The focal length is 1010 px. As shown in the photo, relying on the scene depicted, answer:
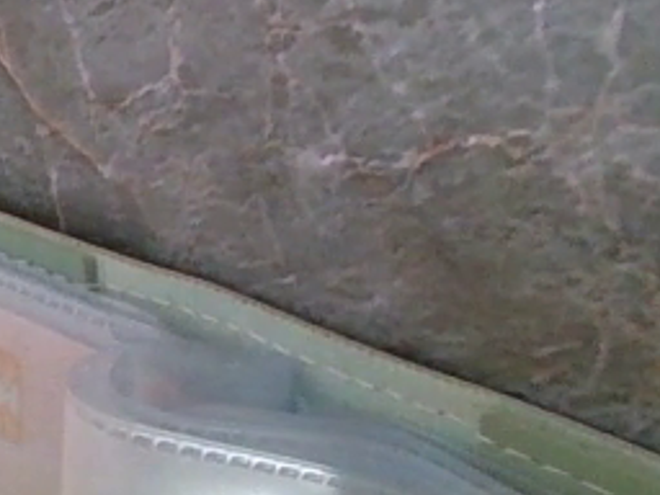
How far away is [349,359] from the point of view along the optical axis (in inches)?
3.64

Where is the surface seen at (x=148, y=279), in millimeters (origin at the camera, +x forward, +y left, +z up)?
(102, 19, -3)

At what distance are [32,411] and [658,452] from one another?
0.211ft

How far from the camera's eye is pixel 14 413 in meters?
0.111

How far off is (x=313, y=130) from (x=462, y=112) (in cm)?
1.4

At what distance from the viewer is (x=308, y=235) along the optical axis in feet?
0.309

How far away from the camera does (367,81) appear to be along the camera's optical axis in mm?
87

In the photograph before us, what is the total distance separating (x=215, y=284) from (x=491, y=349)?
0.029 m

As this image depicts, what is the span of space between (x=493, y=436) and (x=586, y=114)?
27 mm

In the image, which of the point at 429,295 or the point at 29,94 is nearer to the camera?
the point at 429,295

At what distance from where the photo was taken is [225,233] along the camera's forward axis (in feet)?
0.326

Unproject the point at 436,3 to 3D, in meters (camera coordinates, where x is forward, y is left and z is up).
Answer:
(0.082, -0.008, 0.019)

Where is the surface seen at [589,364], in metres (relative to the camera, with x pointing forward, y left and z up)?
(0.083, -0.020, -0.009)

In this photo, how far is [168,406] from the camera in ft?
0.295

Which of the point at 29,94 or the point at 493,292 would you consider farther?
the point at 29,94

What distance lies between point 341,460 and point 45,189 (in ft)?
0.161

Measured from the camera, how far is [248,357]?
96 millimetres

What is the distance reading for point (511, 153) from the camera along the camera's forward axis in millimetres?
82

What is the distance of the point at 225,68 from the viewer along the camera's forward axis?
9.5 centimetres

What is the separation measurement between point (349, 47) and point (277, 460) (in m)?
0.036
